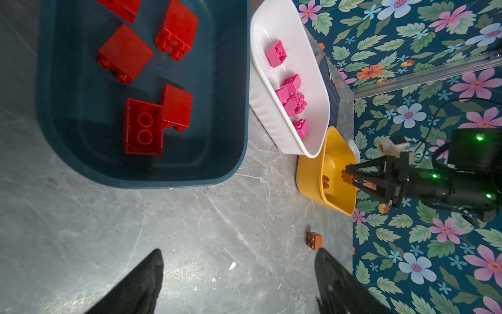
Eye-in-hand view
The arm's lateral step to align the jaws with the teal bin at x=227, y=108 is 2.1 centimetres left.
Aiming the end effector at the teal bin at x=227, y=108 requires, in the camera image, a move up.
Projected onto the approach axis, the distance from the fingertips to the teal bin at x=227, y=108 comes to 16.3 centimetres.
